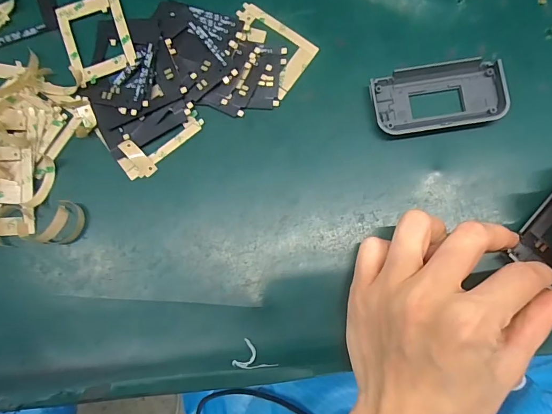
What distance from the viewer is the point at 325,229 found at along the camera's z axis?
22.3 centimetres

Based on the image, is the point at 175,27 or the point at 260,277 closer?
the point at 260,277

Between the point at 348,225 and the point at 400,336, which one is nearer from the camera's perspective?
the point at 400,336

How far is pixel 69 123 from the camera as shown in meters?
0.24

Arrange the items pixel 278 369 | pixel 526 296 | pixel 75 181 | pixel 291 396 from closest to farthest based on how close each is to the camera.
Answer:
pixel 526 296 → pixel 278 369 → pixel 75 181 → pixel 291 396

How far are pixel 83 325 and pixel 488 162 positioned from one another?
256 mm

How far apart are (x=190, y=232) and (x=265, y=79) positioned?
0.10 m

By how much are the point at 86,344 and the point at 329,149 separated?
183mm

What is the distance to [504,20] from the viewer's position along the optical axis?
0.24 meters

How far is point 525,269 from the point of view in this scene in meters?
0.17

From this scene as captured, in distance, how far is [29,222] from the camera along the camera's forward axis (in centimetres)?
23.2

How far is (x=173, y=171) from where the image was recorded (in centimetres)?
23.6

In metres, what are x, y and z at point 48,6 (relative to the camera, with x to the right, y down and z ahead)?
(-0.142, -0.124, 0.256)

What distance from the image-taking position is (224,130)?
236mm

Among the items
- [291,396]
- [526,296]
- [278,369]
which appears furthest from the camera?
[291,396]

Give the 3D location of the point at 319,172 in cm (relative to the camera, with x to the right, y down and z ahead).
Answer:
(2.6, -2.0, 22.9)

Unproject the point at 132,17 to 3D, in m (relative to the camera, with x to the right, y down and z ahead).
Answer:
(-0.088, -0.116, 0.251)

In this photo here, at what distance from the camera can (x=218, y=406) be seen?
39.8 centimetres

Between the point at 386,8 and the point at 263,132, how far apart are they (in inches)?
4.31

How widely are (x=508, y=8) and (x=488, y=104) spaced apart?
0.214 ft

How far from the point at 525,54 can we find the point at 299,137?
0.478 feet

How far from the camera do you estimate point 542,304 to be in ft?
0.62

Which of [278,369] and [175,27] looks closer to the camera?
[278,369]
